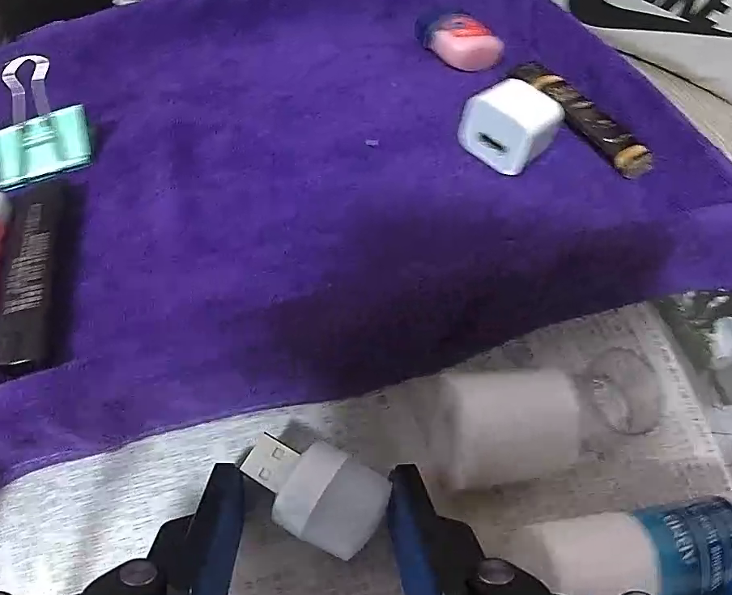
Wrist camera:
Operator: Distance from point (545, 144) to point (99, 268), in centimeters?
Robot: 17.3
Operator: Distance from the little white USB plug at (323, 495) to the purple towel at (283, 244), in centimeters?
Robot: 8.3
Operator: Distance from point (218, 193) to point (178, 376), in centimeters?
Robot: 8.6
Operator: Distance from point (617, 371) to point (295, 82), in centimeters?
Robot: 17.6
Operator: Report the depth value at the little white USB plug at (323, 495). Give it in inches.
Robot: 4.1
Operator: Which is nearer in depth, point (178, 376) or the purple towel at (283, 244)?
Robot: point (178, 376)
